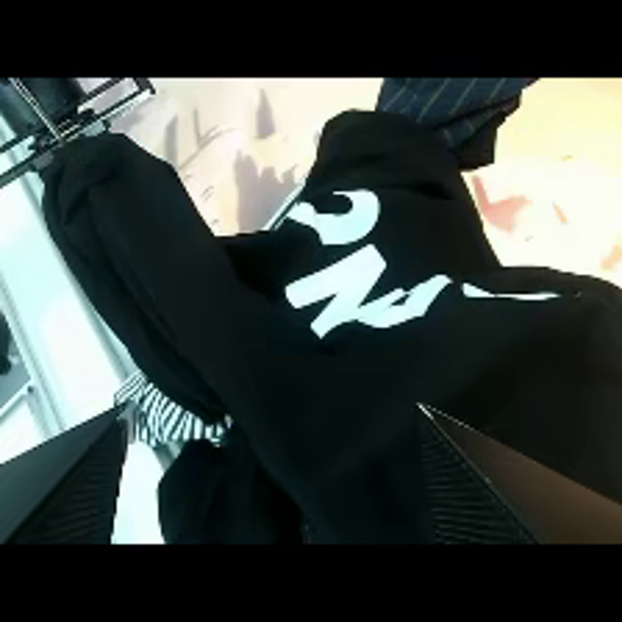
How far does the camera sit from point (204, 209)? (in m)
Looks like 0.614 m.
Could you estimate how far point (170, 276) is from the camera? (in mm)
Looks like 310 mm.
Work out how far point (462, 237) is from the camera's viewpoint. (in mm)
Point (462, 237) sits about 369 mm away.
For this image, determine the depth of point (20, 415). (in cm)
Maybe 68.3 cm.
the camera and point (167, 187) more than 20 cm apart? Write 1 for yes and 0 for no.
1
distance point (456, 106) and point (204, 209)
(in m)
Straight line: 0.255 m.
